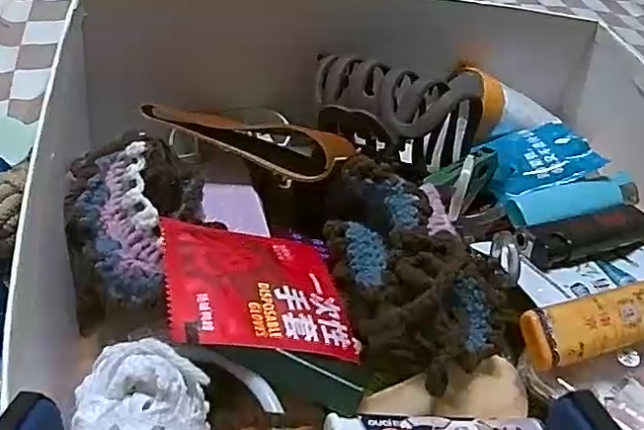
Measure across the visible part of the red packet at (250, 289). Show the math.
Real size ≈ 6.4 cm
Edges: (164, 279), (342, 300)
Size in the image = √((342 - 164)² + (300 - 279)²) = 179 px
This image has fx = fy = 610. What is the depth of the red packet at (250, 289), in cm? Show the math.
Depth = focal length × real size / size in the image = 610 × 6.4 / 179 = 21.8 cm
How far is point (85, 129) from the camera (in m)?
0.289
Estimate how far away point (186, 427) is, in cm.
16.3
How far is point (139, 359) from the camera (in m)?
0.168
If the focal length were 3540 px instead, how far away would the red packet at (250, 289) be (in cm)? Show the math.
Depth = focal length × real size / size in the image = 3540 × 6.4 / 179 = 126.6 cm
